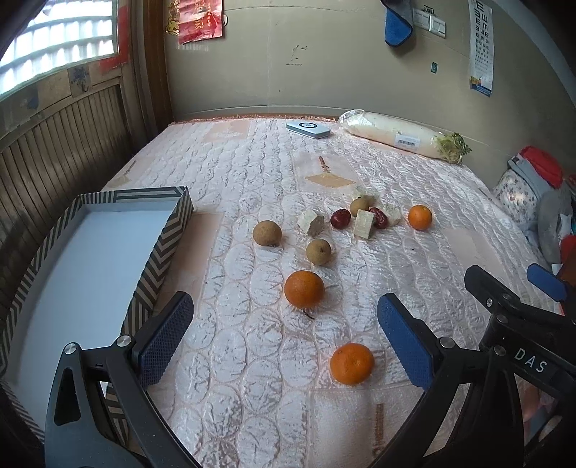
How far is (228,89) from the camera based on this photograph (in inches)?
25.45

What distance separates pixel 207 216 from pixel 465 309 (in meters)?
0.319

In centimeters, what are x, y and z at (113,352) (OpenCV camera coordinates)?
(-6.2, 4.2, 5.4)

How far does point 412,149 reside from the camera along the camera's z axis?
1.388 ft

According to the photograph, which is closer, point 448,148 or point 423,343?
point 423,343

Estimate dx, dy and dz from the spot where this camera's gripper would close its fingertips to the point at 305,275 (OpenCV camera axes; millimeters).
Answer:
(16, -4, 41)

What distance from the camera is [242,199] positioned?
28.3 cm

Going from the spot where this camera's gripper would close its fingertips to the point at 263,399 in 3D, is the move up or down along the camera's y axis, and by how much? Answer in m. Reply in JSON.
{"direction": "down", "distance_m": 0.082}

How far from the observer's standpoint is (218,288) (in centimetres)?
19.1

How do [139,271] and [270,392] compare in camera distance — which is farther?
[139,271]

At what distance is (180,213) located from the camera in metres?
0.225

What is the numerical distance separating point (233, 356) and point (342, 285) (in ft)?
0.379

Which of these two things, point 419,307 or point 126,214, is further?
point 126,214

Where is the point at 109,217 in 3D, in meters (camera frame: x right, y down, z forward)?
(-0.261, -0.027, 0.253)

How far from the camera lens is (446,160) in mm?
413

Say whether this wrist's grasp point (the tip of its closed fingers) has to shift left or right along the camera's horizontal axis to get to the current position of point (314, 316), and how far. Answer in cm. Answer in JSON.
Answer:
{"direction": "right", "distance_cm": 2.5}

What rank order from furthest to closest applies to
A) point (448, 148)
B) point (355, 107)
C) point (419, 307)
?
point (355, 107), point (448, 148), point (419, 307)

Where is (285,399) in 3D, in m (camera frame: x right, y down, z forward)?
(0.000, 0.117, 0.128)

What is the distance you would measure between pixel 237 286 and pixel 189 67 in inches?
31.49

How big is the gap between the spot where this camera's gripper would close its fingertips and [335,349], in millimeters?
73

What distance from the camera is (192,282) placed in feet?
0.636

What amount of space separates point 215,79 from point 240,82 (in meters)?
0.092

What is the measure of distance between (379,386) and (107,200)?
39.3 cm

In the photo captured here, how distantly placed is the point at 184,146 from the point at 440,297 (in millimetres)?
517

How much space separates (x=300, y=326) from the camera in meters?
0.170

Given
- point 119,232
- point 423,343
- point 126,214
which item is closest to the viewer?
point 423,343

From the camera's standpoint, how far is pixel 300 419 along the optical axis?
0.116 meters
